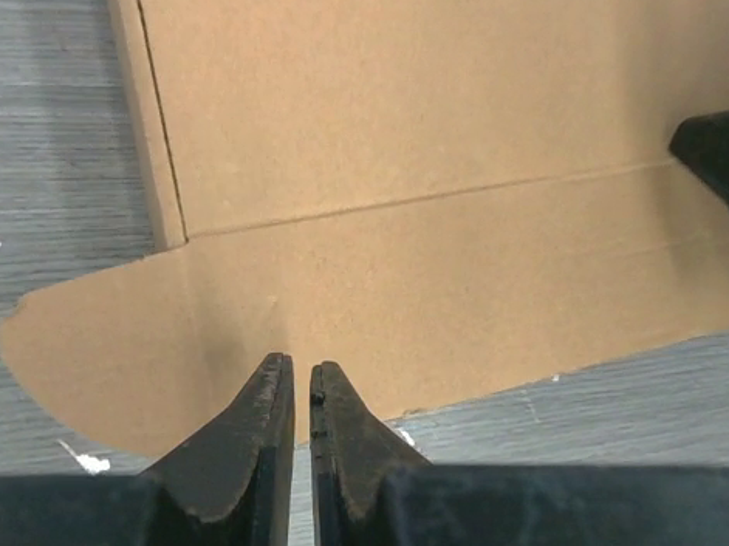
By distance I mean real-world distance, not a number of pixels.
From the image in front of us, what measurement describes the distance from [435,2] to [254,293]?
0.10 metres

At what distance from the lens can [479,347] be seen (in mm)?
201

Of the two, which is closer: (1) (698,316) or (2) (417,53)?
(2) (417,53)

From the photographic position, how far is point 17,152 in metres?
0.22

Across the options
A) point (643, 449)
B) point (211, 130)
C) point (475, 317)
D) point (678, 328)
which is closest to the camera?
point (211, 130)

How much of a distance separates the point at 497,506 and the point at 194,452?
6.5cm

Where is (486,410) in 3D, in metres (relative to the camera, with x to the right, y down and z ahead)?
(0.050, 0.057, 0.280)

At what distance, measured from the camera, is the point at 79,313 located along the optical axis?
166 mm

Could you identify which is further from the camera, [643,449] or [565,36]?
[643,449]

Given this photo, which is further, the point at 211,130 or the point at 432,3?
the point at 432,3

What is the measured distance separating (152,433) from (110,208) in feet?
0.31

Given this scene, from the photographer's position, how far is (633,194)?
0.23 meters

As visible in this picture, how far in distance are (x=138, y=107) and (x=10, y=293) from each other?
87mm

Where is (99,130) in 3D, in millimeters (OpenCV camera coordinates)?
(-92, -50, 228)

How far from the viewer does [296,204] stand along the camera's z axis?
7.40 inches

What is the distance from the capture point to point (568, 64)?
221mm

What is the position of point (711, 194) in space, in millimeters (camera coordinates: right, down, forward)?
(116, -26, 235)

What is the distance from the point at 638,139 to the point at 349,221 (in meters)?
0.10

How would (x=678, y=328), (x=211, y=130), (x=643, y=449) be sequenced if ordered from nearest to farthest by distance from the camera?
(x=211, y=130) < (x=678, y=328) < (x=643, y=449)

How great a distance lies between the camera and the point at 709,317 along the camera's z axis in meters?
0.23

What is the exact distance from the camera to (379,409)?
19.0 cm

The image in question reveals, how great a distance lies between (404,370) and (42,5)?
6.78 inches

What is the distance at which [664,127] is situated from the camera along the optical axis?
0.764ft
